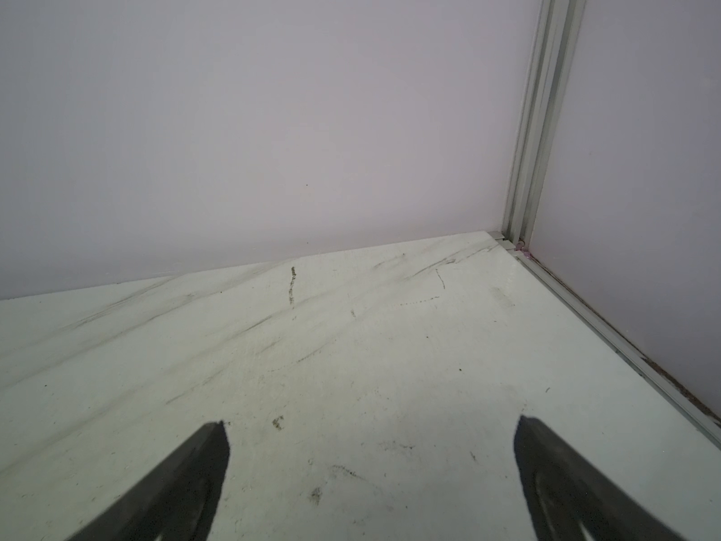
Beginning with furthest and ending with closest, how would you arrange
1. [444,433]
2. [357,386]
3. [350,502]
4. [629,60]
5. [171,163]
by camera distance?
[171,163] → [629,60] → [357,386] → [444,433] → [350,502]

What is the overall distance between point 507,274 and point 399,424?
219 mm

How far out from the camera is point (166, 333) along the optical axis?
0.310 meters

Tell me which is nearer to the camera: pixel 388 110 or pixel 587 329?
pixel 587 329

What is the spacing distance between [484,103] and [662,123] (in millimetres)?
179

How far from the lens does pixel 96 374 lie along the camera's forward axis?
0.904 feet

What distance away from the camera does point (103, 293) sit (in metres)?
0.374

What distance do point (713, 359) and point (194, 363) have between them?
1.437 ft

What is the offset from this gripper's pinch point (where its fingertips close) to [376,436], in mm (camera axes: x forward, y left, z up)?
(119, -10, -60)

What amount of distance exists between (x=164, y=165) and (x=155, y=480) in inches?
14.61

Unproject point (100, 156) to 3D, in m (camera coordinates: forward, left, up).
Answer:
(0.340, 0.289, 0.119)

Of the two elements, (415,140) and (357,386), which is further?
(415,140)

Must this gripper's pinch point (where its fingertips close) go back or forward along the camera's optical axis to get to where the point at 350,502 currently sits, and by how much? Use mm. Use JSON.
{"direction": "forward", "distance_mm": 89}

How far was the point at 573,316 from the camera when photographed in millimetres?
292

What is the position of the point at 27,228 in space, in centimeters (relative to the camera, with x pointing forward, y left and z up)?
(36.6, 39.4, 4.7)

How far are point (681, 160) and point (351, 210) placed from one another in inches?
12.94

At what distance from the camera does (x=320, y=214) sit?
16.22 inches

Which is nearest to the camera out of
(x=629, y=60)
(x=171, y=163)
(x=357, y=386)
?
(x=357, y=386)

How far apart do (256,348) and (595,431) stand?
271 mm

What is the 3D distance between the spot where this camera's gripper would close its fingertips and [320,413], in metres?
0.149

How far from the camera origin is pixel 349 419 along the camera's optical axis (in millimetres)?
225

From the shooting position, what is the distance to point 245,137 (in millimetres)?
353

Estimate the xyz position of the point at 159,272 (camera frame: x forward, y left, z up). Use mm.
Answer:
(412, 268, -1)

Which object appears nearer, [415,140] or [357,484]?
[357,484]

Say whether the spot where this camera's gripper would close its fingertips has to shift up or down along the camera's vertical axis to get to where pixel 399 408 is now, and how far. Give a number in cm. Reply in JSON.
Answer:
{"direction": "down", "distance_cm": 4.9}

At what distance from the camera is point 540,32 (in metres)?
0.338

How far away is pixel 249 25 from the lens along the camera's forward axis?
30.3cm
